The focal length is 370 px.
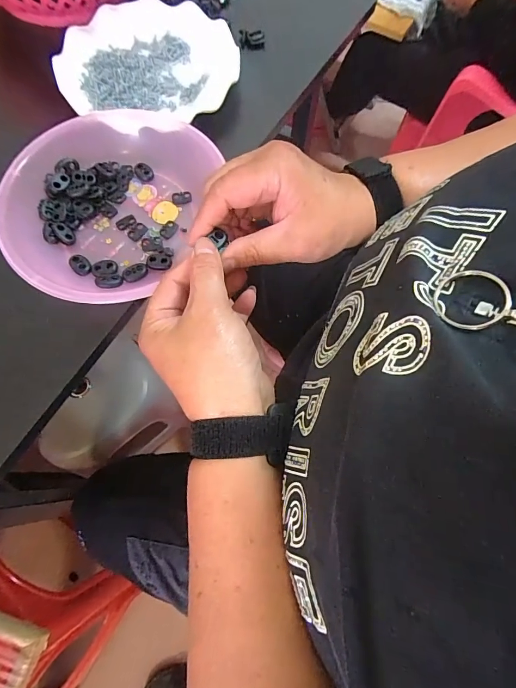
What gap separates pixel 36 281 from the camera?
28.6cm

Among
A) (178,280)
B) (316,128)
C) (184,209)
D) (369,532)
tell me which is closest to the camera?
(369,532)

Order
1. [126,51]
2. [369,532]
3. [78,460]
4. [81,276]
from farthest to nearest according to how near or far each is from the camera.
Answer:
1. [78,460]
2. [126,51]
3. [81,276]
4. [369,532]

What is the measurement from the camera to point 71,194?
33.4 centimetres

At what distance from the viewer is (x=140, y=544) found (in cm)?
42.2

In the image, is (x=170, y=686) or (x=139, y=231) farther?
(x=170, y=686)

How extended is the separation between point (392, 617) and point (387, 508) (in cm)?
3.2

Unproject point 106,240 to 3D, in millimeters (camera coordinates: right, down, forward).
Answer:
(-138, -94, 336)

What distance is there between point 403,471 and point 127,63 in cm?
47.4

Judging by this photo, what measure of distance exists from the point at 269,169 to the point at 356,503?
19.0cm

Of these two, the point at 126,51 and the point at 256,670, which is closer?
the point at 256,670

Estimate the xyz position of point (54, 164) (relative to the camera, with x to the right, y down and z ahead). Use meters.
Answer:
(-0.185, -0.164, 0.337)

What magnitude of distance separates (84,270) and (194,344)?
0.176 meters

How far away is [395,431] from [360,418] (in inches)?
0.66

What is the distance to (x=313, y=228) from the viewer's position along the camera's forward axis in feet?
0.796

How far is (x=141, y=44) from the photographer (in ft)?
1.342

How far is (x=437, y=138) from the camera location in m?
0.874

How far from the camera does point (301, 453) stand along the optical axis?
0.191m

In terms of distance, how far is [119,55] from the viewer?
39.8 centimetres

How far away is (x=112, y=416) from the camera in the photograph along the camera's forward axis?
0.734 metres

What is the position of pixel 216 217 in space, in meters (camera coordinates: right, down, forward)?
(-0.027, -0.082, 0.242)

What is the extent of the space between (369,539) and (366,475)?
2.2 centimetres

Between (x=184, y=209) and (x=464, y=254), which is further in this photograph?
(x=184, y=209)
